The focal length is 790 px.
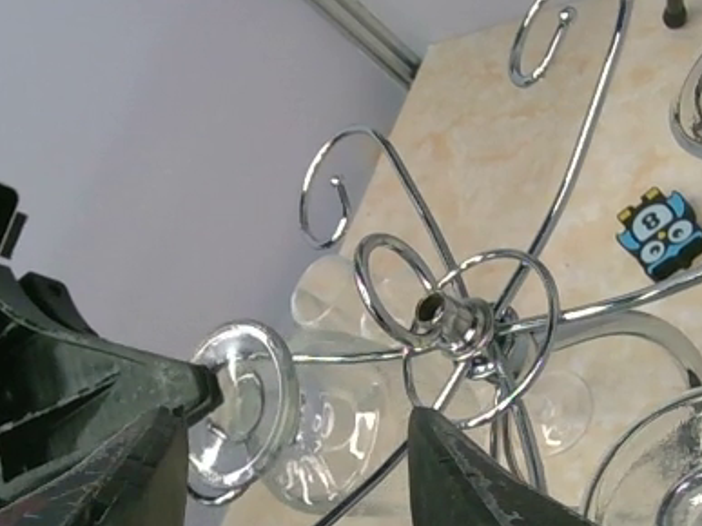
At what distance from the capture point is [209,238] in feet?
2.90

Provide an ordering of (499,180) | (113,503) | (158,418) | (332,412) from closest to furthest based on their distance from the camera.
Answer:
(113,503) → (158,418) → (332,412) → (499,180)

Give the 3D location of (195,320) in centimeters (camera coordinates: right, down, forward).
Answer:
(-17.6, 6.4, 87.0)

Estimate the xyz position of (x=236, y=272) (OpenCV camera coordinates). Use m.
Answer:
(-0.133, 0.012, 0.902)

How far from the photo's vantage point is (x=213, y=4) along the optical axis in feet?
2.90

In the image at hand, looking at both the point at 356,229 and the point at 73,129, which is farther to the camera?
the point at 356,229

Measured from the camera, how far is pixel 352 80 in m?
1.00

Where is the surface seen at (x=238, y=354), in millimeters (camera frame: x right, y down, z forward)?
(-38, 31, 263)

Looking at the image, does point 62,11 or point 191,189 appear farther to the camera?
point 191,189

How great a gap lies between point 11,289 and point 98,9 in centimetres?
58.0

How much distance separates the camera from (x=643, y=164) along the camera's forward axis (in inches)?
25.72

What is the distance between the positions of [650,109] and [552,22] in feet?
0.68

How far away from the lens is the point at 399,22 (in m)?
0.98

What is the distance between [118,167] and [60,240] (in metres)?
0.10

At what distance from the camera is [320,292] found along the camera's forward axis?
620 mm

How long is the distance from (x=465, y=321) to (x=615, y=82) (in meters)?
0.57

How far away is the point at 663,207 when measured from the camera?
0.59 meters

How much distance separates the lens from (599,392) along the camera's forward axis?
1.884 ft

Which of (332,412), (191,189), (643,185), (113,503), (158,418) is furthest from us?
(191,189)

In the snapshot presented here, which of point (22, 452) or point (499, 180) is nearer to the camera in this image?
point (22, 452)

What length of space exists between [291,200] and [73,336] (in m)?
0.68

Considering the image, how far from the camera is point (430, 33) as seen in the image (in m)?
0.97

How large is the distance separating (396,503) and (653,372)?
241mm
